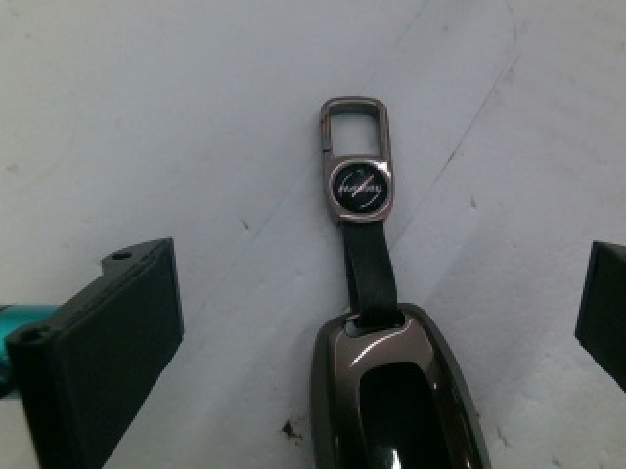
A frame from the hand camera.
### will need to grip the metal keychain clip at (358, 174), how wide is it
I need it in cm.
2.1 cm.

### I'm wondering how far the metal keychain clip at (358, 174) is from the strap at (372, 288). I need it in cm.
3.4 cm.

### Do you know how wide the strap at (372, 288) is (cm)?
1.2 cm.

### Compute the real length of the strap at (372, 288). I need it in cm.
3.0 cm.

